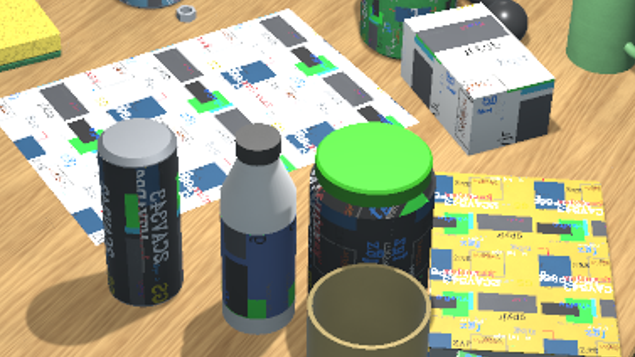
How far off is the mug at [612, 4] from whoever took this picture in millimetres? Its depth is about 1271 mm.
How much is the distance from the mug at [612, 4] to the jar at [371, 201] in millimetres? Estimated: 413 mm.
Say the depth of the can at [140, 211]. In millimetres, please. 1015 mm or so.
